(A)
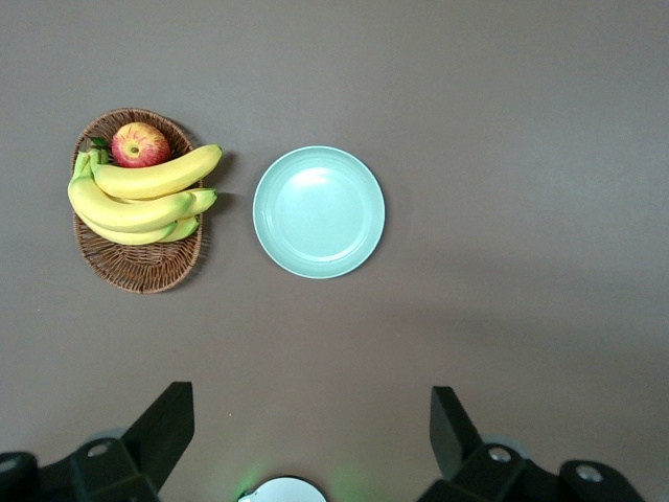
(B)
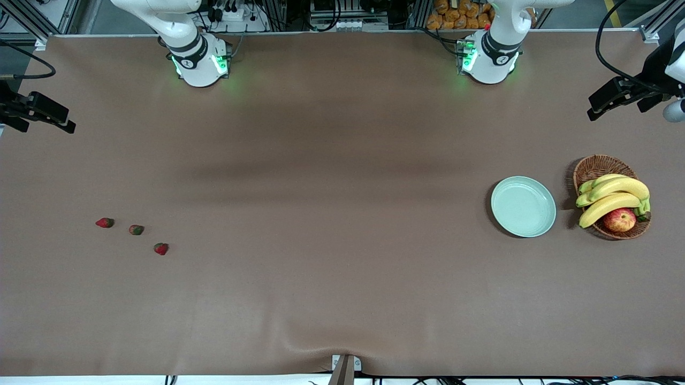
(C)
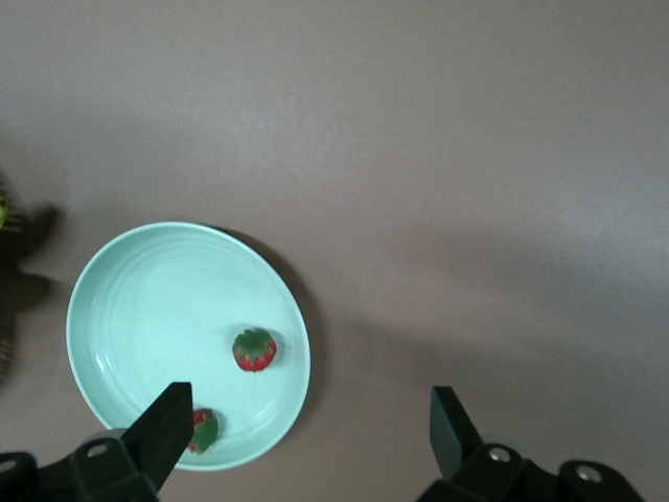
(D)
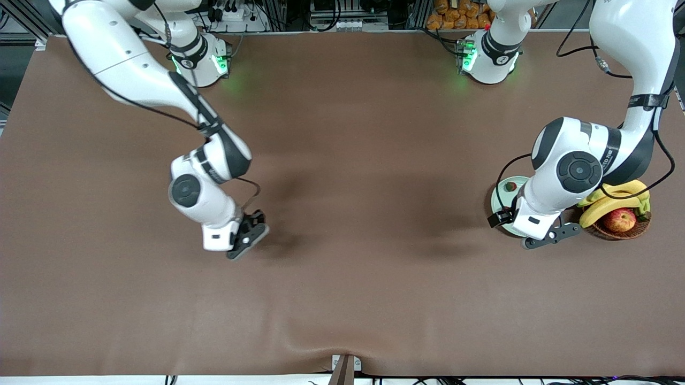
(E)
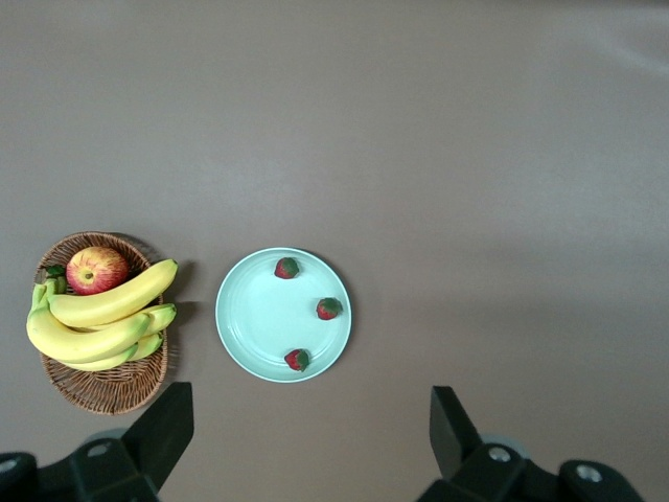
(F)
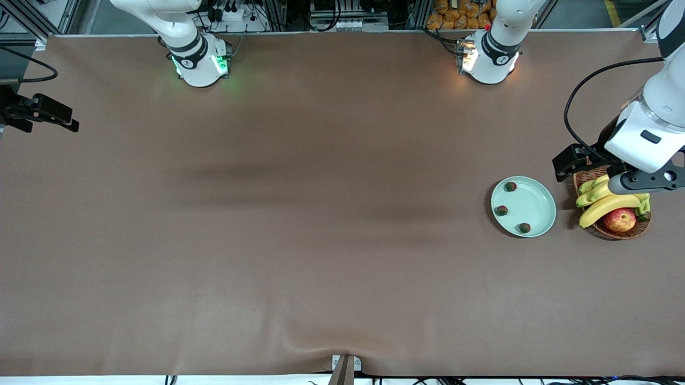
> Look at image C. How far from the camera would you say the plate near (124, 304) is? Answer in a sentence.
The estimated depth of the plate near (124, 304) from the camera is 33 cm.
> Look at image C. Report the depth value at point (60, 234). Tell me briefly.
The camera depth at point (60, 234) is 34 cm.
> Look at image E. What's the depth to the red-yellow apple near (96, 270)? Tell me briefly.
The red-yellow apple near (96, 270) sits 55 cm from the camera.
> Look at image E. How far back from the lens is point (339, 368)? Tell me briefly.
Point (339, 368) sits 61 cm from the camera.
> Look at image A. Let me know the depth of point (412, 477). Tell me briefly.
Point (412, 477) lies at roughly 70 cm from the camera.
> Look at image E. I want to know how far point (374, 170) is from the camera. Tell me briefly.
The camera depth at point (374, 170) is 58 cm.
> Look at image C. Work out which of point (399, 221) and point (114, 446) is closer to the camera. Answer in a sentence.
Between point (399, 221) and point (114, 446), the one more in the foreground is point (114, 446).
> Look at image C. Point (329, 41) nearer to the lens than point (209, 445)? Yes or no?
yes
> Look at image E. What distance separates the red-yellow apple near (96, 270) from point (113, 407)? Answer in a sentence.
The distance separating the red-yellow apple near (96, 270) and point (113, 407) is roughly 22 cm.
